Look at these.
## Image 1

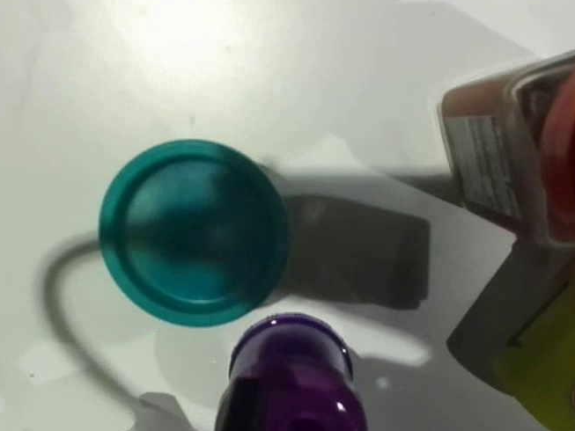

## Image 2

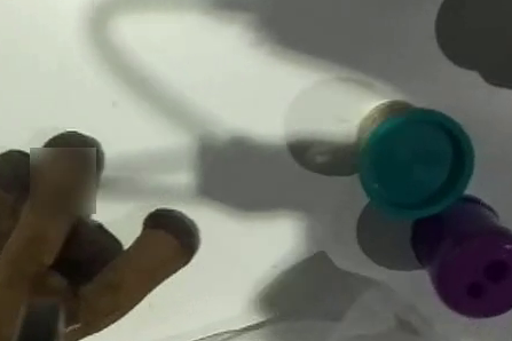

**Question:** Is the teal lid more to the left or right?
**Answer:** Right

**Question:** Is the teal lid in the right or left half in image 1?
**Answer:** Left

